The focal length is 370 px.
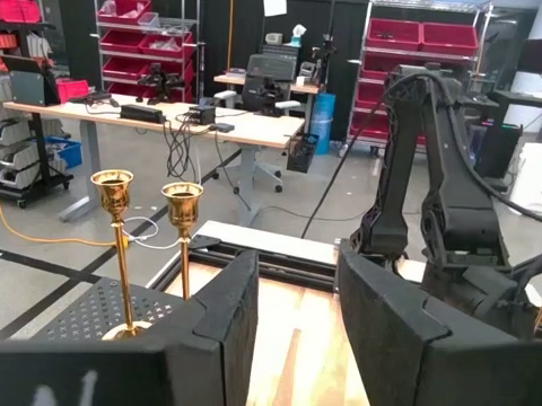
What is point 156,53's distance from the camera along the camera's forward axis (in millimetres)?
5031

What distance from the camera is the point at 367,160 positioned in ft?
14.73

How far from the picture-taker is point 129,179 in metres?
0.31

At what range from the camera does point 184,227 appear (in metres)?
0.17

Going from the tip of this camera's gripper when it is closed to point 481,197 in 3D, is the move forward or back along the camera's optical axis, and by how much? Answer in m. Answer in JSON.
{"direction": "forward", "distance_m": 0.311}

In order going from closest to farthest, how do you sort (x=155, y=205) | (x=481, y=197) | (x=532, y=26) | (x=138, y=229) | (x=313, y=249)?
1. (x=481, y=197)
2. (x=313, y=249)
3. (x=138, y=229)
4. (x=155, y=205)
5. (x=532, y=26)

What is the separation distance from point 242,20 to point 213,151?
88.81 inches

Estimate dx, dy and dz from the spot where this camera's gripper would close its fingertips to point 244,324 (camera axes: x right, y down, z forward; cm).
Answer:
(-1.5, 0.6, -3.0)

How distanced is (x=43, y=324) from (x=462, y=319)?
2014mm

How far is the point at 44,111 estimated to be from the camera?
7.365 ft

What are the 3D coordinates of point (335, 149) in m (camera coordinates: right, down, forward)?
(0.818, -0.676, 4.632)

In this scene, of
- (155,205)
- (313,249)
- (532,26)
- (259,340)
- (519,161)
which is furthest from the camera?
(532,26)

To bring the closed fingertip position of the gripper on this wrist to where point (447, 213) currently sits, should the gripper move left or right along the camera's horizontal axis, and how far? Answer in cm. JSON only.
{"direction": "right", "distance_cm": 18.7}

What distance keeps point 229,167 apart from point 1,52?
75.16 inches

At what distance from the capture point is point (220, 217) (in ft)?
9.18

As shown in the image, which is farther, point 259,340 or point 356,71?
point 356,71

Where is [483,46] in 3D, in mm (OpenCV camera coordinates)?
(2338, -1718, 4017)

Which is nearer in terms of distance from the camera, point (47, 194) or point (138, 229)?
point (138, 229)

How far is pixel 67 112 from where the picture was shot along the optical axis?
7.304 feet

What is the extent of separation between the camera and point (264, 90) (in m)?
2.62

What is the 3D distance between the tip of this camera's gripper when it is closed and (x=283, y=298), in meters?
0.60

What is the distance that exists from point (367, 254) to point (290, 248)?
216 millimetres

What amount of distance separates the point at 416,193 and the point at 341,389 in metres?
3.40

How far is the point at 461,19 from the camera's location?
427.9 cm

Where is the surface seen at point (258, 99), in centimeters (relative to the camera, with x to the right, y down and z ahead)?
(-9.5, -75.1, 266.4)

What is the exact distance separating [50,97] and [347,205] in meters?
2.38

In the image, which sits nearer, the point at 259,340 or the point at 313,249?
the point at 259,340
